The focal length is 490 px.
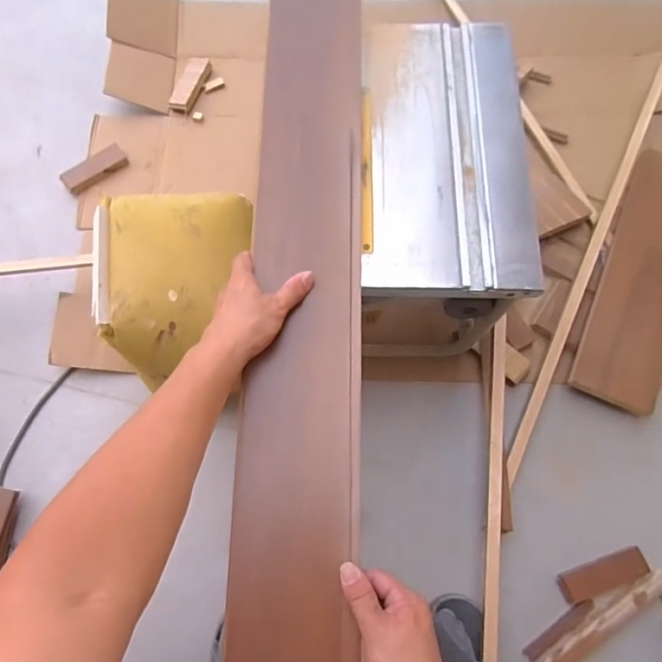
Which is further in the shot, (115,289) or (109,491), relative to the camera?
(115,289)

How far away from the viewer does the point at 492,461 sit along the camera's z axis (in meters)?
0.741

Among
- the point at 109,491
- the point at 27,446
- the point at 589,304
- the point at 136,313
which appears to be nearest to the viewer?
the point at 109,491

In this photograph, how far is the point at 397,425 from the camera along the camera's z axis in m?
0.882

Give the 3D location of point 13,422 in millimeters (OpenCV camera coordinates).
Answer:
(-535, 155, 776)

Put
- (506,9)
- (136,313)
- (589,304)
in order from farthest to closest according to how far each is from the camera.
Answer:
1. (506,9)
2. (589,304)
3. (136,313)

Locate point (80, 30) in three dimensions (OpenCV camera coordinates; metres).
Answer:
(-0.554, -0.657, 1.086)

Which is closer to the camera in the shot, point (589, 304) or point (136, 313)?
point (136, 313)

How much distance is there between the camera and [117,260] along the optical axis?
1.996 feet

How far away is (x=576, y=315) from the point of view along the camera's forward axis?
2.861 ft

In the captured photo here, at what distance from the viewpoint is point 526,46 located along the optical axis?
115.9 cm

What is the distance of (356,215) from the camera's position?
0.591 metres

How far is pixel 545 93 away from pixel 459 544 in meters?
0.926

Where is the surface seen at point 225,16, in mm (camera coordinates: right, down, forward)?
(-231, -674, 1092)

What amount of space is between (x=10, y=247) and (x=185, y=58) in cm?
55.2

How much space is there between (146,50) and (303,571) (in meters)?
1.086

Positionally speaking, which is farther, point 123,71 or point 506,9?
point 506,9

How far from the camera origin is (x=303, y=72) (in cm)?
65.1

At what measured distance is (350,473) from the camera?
0.480 meters

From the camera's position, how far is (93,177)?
0.942 m

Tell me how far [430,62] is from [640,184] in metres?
0.505

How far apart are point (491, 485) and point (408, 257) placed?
0.368 m

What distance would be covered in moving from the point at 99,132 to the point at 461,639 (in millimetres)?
1106
